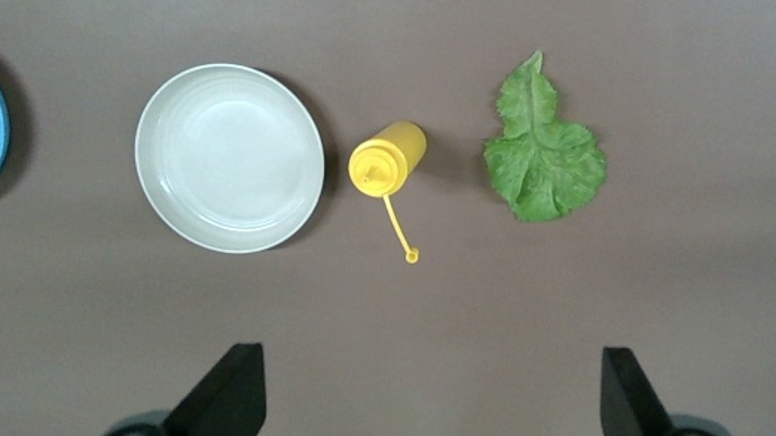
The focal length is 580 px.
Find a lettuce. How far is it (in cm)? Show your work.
Location: (546, 154)
Opposite edges: (499, 92), (574, 209)
Size in pixels = √((574 − 499)² + (209 − 92)²) = 139 px
True size ≈ 14.2 cm
Distance from the camera = focal length × true size / size in pixels = 580 × 14.2 / 139 = 59.3 cm
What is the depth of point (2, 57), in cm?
60.3
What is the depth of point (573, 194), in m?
0.59
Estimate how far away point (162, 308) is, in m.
0.65
